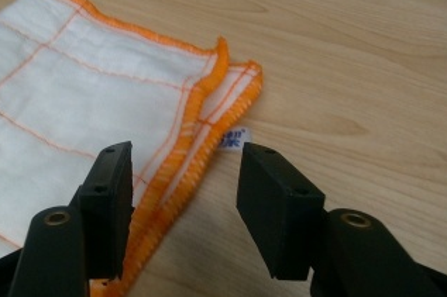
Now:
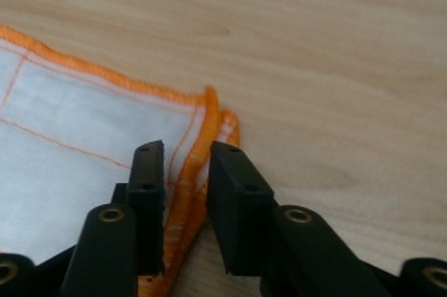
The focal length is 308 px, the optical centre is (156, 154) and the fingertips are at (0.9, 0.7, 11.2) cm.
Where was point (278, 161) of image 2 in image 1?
[299, 110]
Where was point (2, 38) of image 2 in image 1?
out of view
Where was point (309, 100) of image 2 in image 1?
[331, 67]
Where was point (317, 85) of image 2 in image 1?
[340, 56]
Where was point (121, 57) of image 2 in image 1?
[171, 23]
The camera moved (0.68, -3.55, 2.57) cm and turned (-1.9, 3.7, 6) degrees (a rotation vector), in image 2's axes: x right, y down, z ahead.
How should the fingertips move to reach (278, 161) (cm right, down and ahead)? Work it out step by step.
Match in image 1: (299, 110)
Lens distortion: small
Corrected for the turn = (299, 110) rotated by (1.9, -3.7, -6) degrees = (271, 87)
Parallax in y = 87 - 161 = -74 px
Pixels from centre = 87 - 154 = -67 px
Depth = (focal length * move down - pixels from centre * move ahead) / parallax = (308 * (-3.55) - (-67) * 2.57) / (-74) = (-1093.4 - (-172.19)) / (-74) = -921.21 / (-74) = 12.4 cm
Right of the camera = (x - centre x) * depth / focal length = (278 - 156) * 12.4 / 308 = 4.9 cm
Down from the camera = (y - centre y) * depth / focal length = (161 - 154) * 12.4 / 308 = 0.3 cm
From the fingertips = (right, down, depth) - fingertips = (4.9, 0.3, 12.4) - (0.9, 0.7, 11.2) = (4.0, -0.4, 1.2) cm
Between the fingers? maybe
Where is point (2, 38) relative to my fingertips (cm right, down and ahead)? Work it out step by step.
Match in image 1: out of view, so can't triangulate
Depth: about 15.3 cm
Right of the camera = (x - centre x) * depth / focal length = (2 - 156) * 15.3 / 308 = -7.7 cm
Down from the camera = (y - centre y) * depth / focal length = (38 - 154) * 15.3 / 308 = -5.8 cm
From the fingertips = (right, down, depth) - fingertips = (-7.7, -5.8, 15.3) - (0.9, 0.7, 11.2) = (-8.6, -6.5, 4.1) cm
Between the fingers? no
